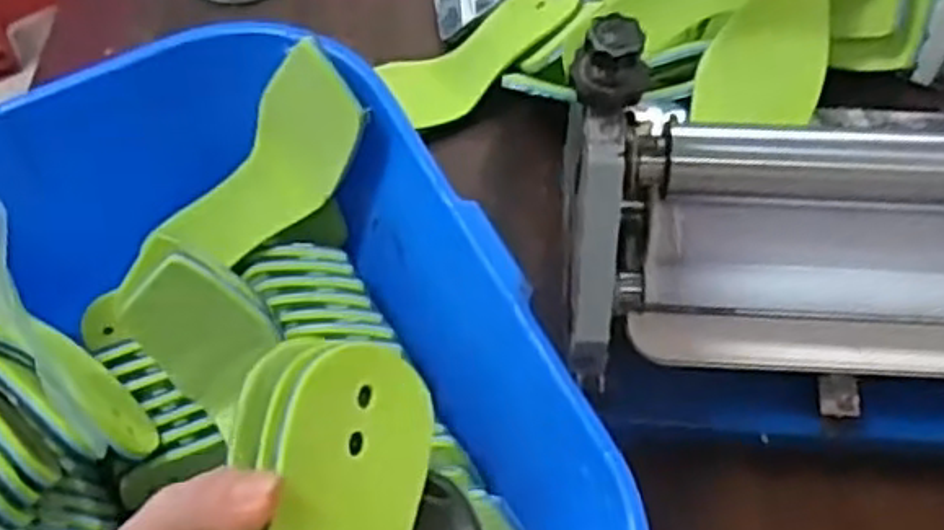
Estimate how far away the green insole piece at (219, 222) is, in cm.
63.4
